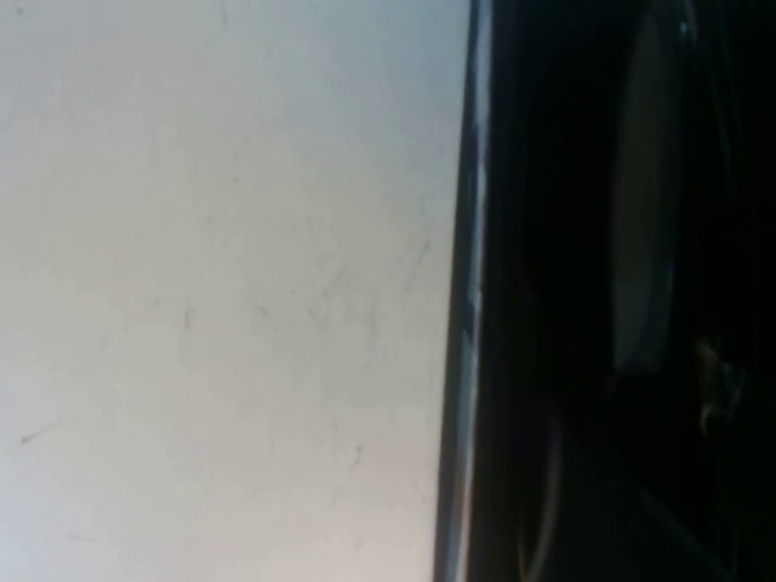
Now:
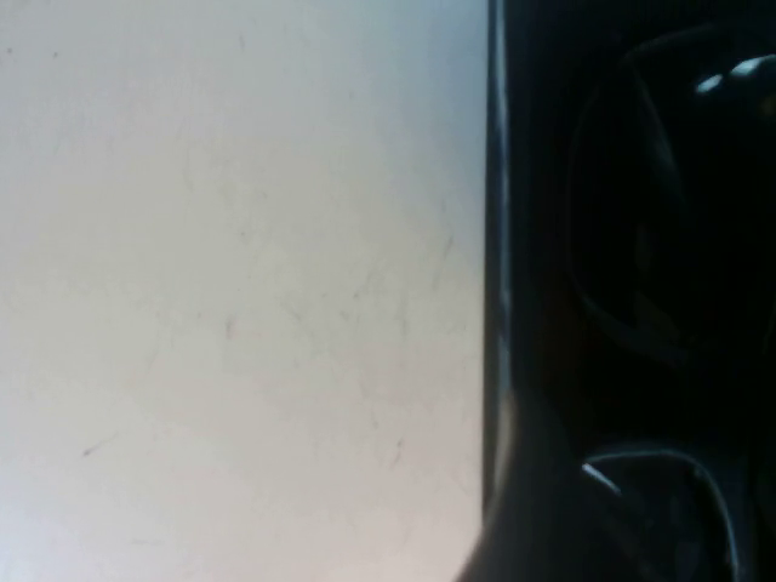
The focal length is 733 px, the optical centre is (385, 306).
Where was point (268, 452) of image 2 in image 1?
[222, 450]
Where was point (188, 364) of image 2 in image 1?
[142, 354]
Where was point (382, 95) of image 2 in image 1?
[366, 87]
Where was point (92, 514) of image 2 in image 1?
[29, 506]
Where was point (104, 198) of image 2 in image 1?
[60, 172]
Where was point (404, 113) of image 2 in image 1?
[387, 108]
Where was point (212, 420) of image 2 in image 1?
[164, 413]
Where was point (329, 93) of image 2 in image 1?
[310, 81]
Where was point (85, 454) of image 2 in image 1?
[24, 442]
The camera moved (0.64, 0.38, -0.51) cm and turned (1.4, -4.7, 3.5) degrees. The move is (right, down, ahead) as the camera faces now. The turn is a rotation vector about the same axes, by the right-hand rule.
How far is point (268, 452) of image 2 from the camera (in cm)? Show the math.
Same point in image 1: (222, 450)
Lens distortion: small
Corrected for the turn = (222, 450) rotated by (-1.4, 4.7, -3.5) degrees = (293, 474)
Shift in x = 293 − 268 = 25 px
Pixels from centre = 293 − 385 = -92 px
Depth = (focal length × move right − pixels from centre × move ahead) ÷ shift = (733 × 0.64 − (-92) × (-0.51)) ÷ 25 = (469.12 − 46.92) ÷ 25 = 422.2 ÷ 25 = 16.9 cm
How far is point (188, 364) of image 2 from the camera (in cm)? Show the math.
Same point in image 1: (142, 354)
Lens distortion: small
Corrected for the turn = (142, 354) rotated by (-1.4, 4.7, -3.5) degrees = (210, 383)
Shift in x = 210 − 188 = 22 px
Pixels from centre = 210 − 385 = -175 px
Depth = (focal length × move right − pixels from centre × move ahead) ÷ shift = (733 × 0.64 − (-175) × (-0.51)) ÷ 22 = (469.12 − 89.25) ÷ 22 = 379.87 ÷ 22 = 17.3 cm
